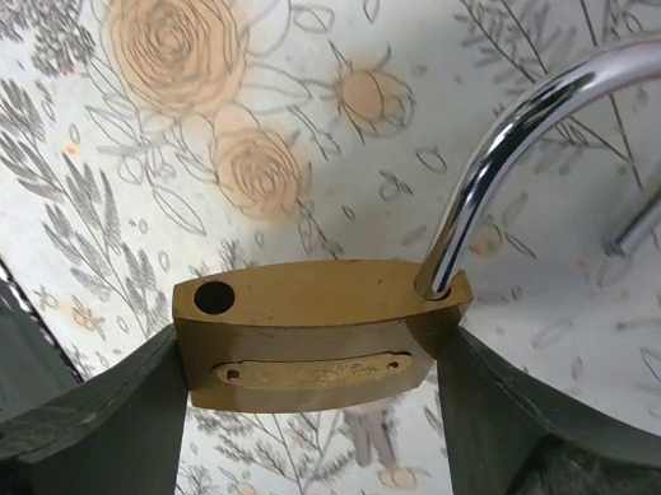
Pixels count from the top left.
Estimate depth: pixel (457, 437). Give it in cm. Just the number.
12.2
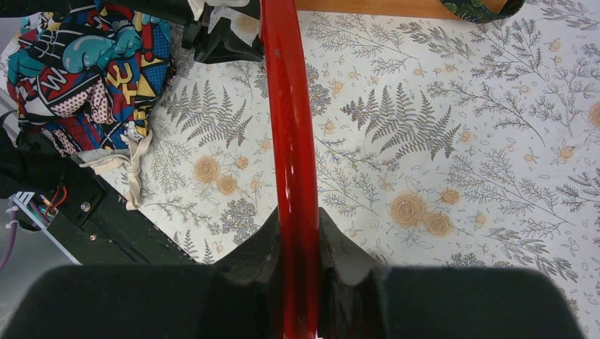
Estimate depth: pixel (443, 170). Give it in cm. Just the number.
39.6
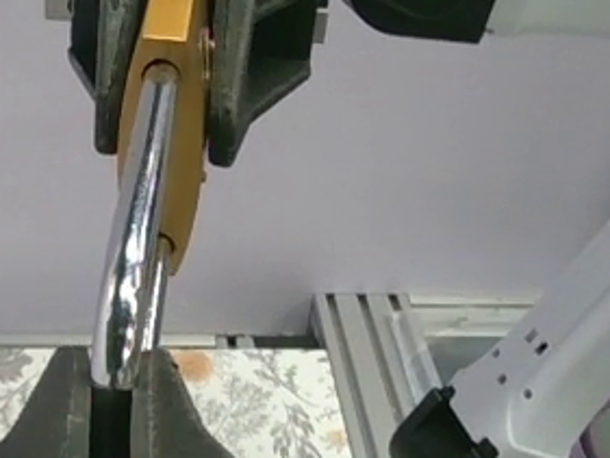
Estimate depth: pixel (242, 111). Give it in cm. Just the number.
20.1
